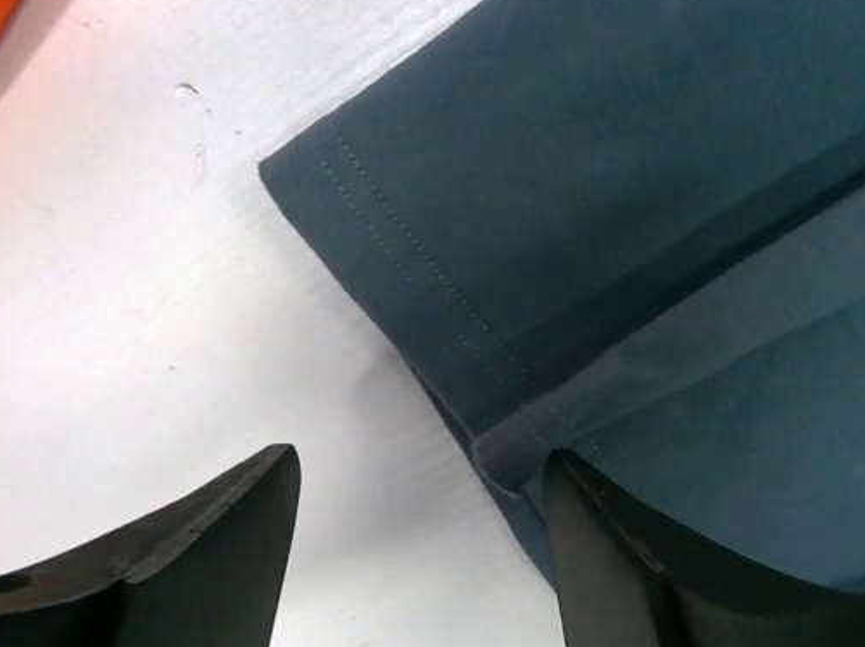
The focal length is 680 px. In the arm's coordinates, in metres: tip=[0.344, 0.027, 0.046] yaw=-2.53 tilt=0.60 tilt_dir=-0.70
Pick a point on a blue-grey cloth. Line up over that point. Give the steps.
Blue-grey cloth: at (669, 218)
Going straight down, the gripper lands at: (443, 417)
Error right in the image: about 0.050 m
Error up in the image: about 0.053 m
Image right, in the arm's axes = (cos(yaw), sin(yaw)) = (cos(-2.53), sin(-2.53)) = (-0.819, -0.574)
Image up, in the arm's axes = (-sin(yaw), cos(yaw)) = (0.574, -0.819)
Move = error right * image right + error up * image up = 0.050 * (-0.819, -0.574) + 0.053 * (0.574, -0.819) = (-0.011, -0.072) m
New position = tip + move = (0.344, 0.027) + (-0.011, -0.072) = (0.333, -0.045) m
Length of the move = sqrt((-0.011)^2 + (-0.072)^2) = 0.073 m
Lined up before the move (within 0.02 m)? 0.073 >= 0.02, so no
